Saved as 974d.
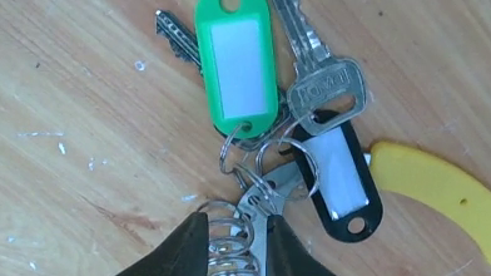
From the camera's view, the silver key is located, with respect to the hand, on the right.
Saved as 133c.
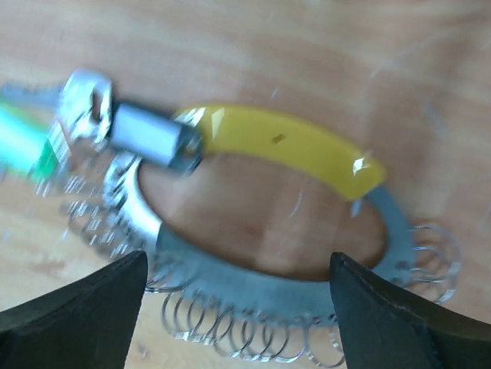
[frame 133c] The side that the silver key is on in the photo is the left.
